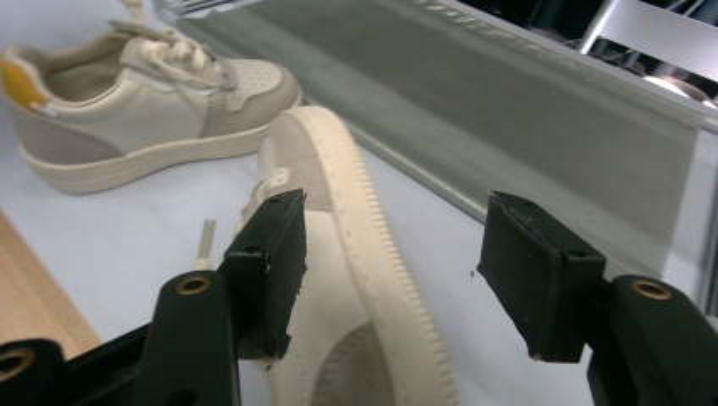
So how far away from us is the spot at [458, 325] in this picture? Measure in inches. ~7.3in
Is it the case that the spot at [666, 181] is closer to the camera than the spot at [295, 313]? No
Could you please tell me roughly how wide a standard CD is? About 12 centimetres across
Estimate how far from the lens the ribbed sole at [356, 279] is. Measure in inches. ~4.9in
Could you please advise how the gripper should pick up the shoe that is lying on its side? Please close the jaws gently around the shoe's sides and lift it slowly, so that its upper isn't crushed.
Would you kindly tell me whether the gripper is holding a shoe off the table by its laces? No, the gripper isn't holding a shoe up by its laces.
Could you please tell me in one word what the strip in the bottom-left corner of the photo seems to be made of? Wood
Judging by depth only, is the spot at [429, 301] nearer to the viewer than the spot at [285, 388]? No
